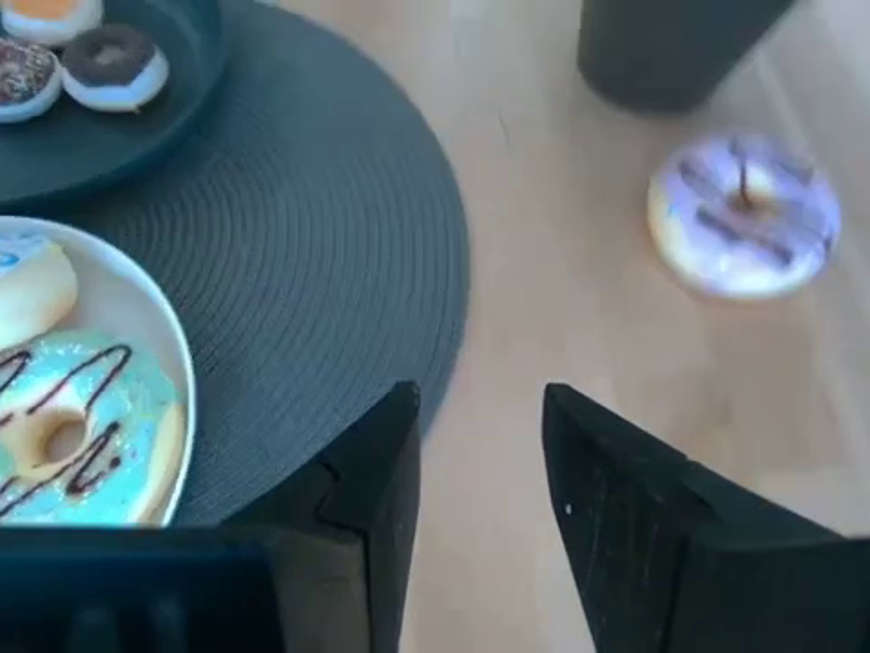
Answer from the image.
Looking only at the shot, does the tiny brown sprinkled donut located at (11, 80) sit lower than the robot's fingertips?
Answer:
no
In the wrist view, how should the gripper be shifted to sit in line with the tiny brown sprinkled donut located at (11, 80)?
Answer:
8 in left and 3 in up
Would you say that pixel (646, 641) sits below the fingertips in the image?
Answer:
yes
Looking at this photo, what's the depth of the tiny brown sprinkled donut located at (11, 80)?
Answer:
about 11 in
